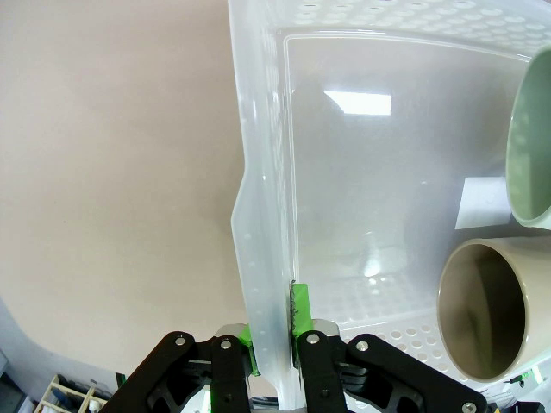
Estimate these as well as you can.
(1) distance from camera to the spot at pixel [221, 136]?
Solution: That's 18.0 centimeters.
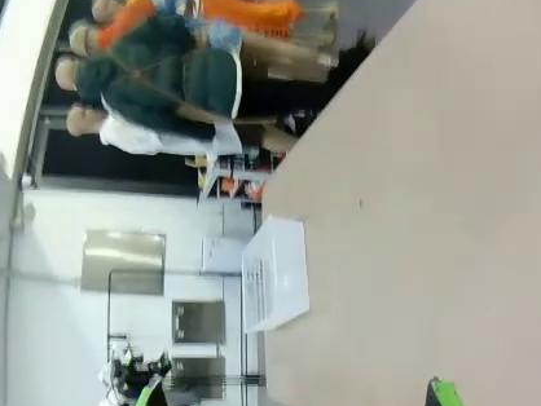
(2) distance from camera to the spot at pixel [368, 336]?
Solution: That's 68.8 centimeters.
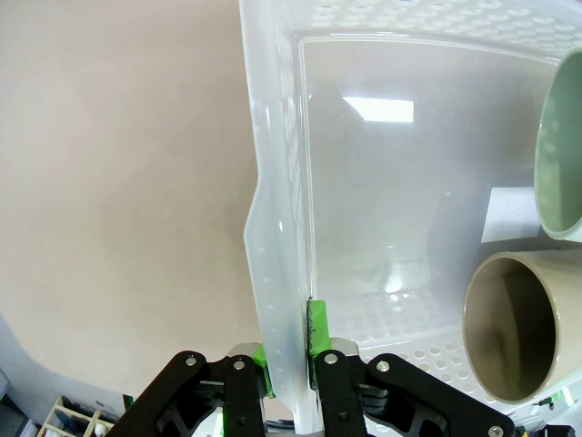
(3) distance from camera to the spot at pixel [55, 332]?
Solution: That's 28.5 centimeters.
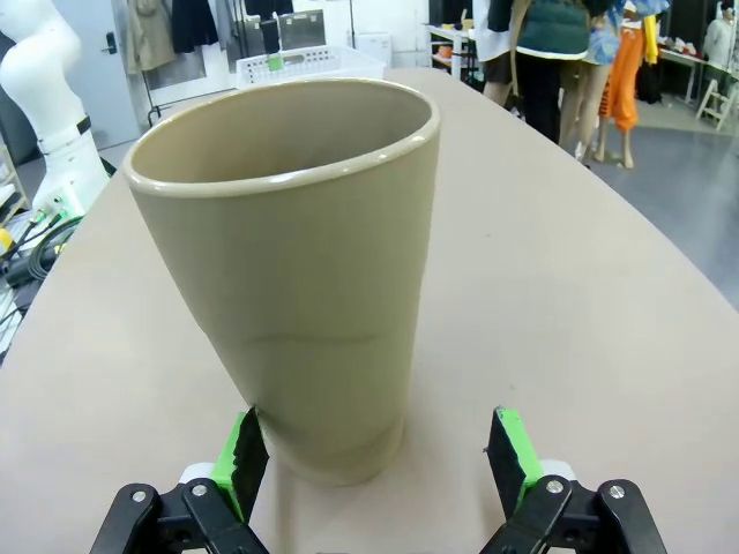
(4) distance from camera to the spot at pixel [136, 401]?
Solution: That's 22.3 centimeters.
